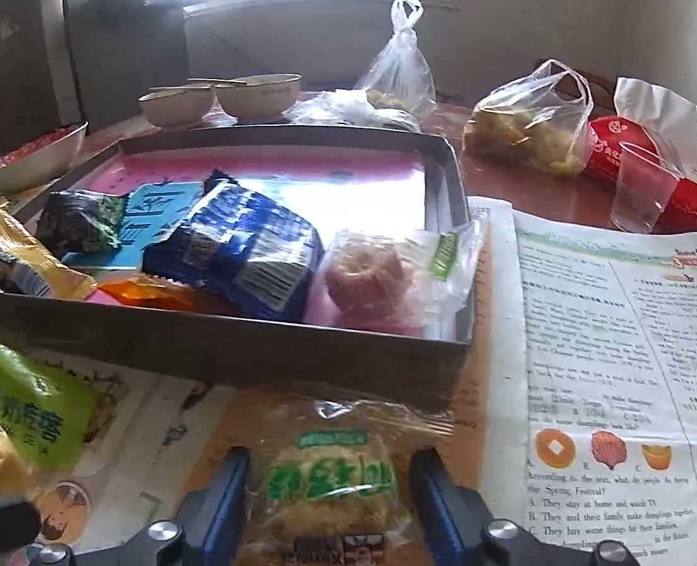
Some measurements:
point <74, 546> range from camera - 84 millimeters
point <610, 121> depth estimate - 346 millimeters
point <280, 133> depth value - 304 millimeters
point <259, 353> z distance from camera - 125 millimeters
